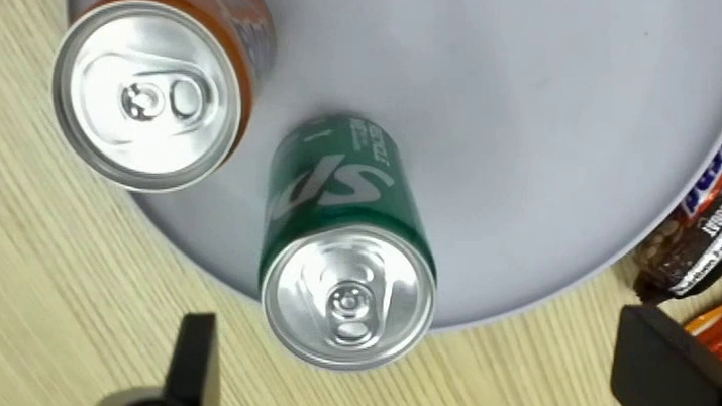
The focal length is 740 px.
point 310,359 distance to camera (cm):
23.3
depth reading for point 489,401 (cm):
37.3
point 660,165 depth (cm):
32.2
point 251,270 depth value (cm):
32.8
point 209,191 camera distance (cm):
31.6
line length point 660,165 to point 209,191 (cm):
18.9
nearer the camera, point 359,359 or point 170,267:
point 359,359
